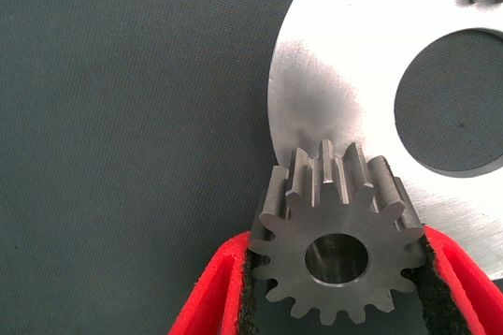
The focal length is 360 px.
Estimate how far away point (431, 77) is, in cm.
12.8
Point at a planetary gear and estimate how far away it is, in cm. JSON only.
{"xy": [337, 231], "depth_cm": 8.0}
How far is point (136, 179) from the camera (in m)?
0.148
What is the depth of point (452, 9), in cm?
11.6
